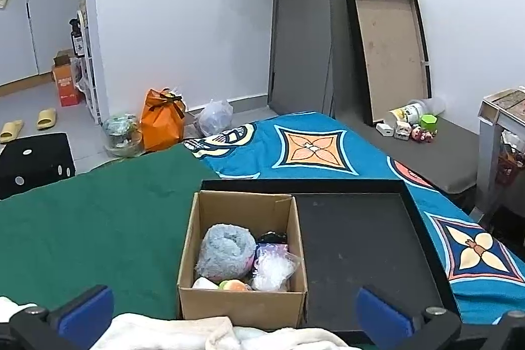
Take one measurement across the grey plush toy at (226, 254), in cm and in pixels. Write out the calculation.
Actual span: about 7.5 cm
Edge pixels: (200, 248), (253, 260)
Apparent span = sqrt((253 - 200)^2 + (260 - 248)^2) = 54 px
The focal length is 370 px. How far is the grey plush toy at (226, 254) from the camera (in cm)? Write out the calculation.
Distance = focal length * actual span / apparent span = 370 * 7.5 / 54 = 51.4 cm
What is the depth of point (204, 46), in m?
1.701
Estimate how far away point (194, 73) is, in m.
1.757
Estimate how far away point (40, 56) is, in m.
2.305
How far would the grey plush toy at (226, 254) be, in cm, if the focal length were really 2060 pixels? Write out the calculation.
Distance = focal length * actual span / apparent span = 2060 * 7.5 / 54 = 286.1 cm
